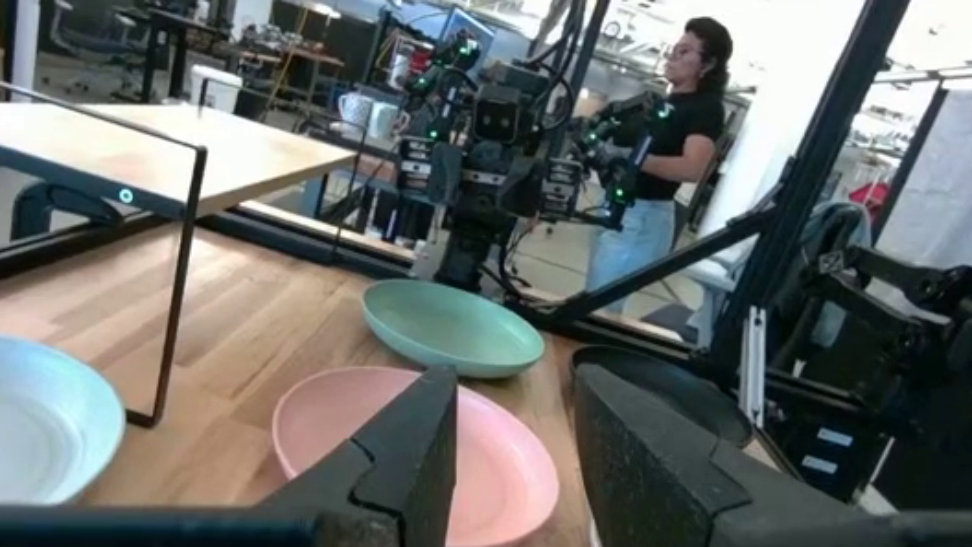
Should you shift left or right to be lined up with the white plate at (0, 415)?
left

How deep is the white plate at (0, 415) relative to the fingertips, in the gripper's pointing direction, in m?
0.202

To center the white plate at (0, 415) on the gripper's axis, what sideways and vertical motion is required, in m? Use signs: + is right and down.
[-0.286, 0.132]

